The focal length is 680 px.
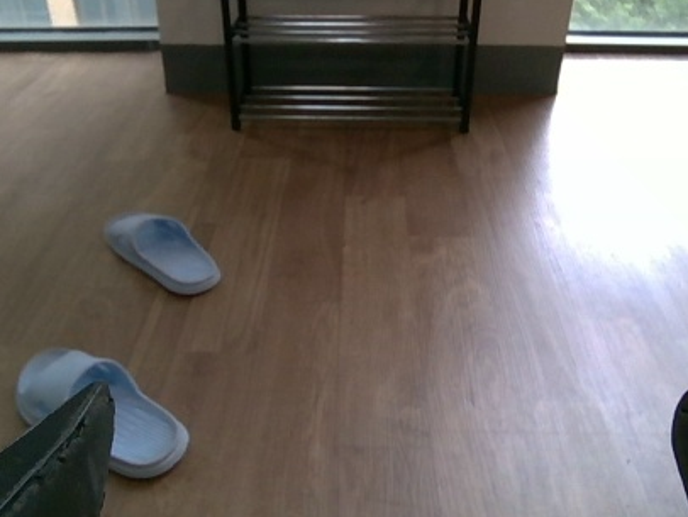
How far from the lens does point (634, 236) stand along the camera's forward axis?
1072 mm

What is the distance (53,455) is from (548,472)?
69.2 centimetres

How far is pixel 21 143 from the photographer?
4.388 feet

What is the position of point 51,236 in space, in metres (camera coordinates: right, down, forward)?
(-0.460, -0.035, 1.055)

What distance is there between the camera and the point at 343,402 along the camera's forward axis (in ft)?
2.535

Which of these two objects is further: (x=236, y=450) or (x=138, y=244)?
(x=138, y=244)

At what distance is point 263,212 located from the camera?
112.1 centimetres

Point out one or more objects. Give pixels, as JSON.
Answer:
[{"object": "shoe rack", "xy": [349, 26]}]

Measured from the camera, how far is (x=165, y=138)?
1367 millimetres

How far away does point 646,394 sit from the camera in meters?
0.787

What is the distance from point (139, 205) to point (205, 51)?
54.7 cm

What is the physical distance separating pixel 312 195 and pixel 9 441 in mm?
626

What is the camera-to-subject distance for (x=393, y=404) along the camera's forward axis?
30.35 inches

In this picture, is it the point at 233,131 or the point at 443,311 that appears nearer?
the point at 443,311

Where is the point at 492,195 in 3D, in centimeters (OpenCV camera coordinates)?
(25.8, -10.9, 117.9)

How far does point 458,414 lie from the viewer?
0.760m

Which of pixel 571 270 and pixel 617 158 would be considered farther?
pixel 617 158

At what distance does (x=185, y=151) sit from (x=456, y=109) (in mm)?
600
